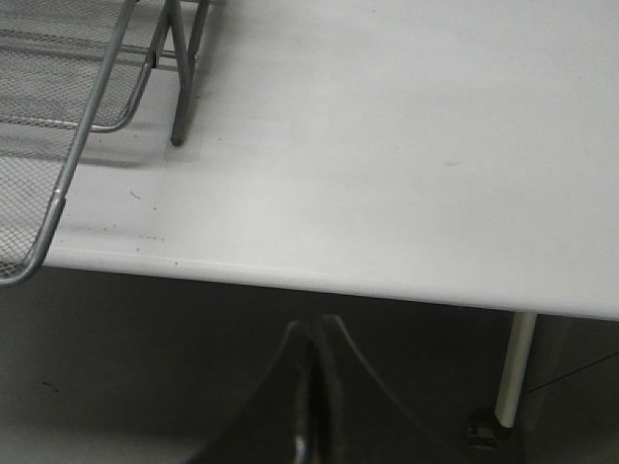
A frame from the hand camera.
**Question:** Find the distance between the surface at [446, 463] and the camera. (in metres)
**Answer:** 0.061

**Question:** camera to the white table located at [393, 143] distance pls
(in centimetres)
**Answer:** 45.1

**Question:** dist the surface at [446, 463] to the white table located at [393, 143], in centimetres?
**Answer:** 40.9

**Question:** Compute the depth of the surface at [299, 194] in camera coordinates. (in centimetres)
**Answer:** 41.9

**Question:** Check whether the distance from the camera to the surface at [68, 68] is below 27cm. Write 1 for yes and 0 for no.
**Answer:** 0

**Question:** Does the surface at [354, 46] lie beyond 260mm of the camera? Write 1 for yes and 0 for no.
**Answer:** 1

